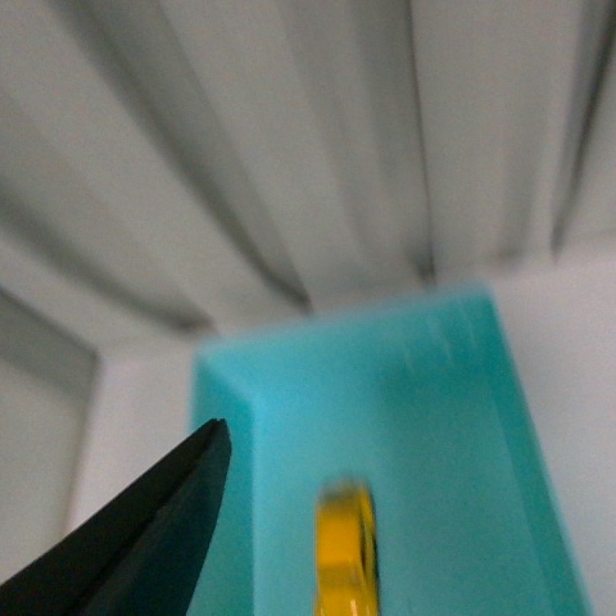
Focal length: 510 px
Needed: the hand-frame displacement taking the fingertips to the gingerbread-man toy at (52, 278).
can't see any gingerbread-man toy
At which pixel can you see the toy, and how far away, in cm?
(345, 548), 36.2 centimetres
